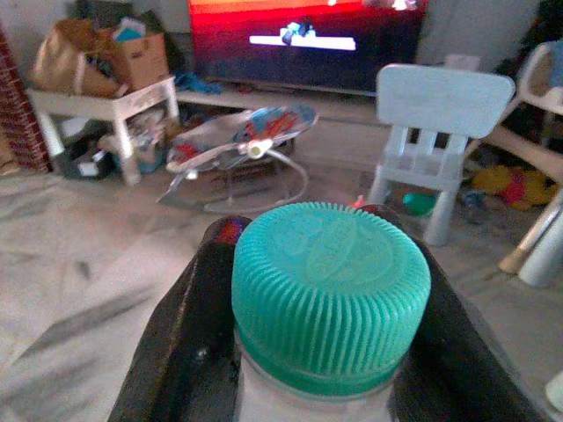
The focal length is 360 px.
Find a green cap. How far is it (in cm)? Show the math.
Position in the image: (331, 281)
Endpoints: (234, 268), (416, 329)
Size in the image = sqrt((416 - 234)^2 + (329 - 268)^2) = 192 px
True size: about 3.3 cm
Depth = focal length * true size / size in the image = 360 * 3.3 / 192 = 6.2 cm
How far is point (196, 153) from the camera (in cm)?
154.7
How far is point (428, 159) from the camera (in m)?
1.18
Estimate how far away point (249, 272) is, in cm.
6.2
